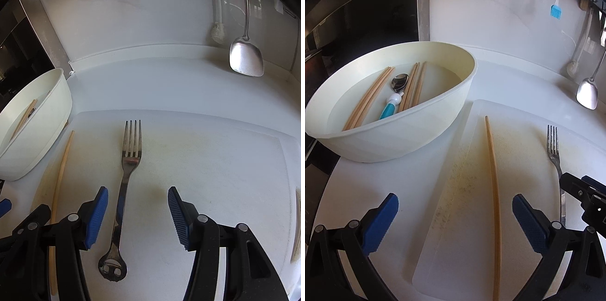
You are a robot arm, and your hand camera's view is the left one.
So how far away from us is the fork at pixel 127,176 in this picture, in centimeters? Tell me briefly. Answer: Estimated at 14.4 cm.
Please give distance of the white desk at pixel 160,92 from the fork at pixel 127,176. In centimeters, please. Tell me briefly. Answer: Somewhere around 15.9 cm.
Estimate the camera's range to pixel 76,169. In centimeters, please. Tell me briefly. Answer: I'd estimate 16.1 cm.
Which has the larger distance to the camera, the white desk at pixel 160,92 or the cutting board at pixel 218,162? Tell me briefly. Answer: The white desk is further away.
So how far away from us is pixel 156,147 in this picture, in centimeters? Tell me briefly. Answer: Roughly 16.1 cm from the viewpoint.
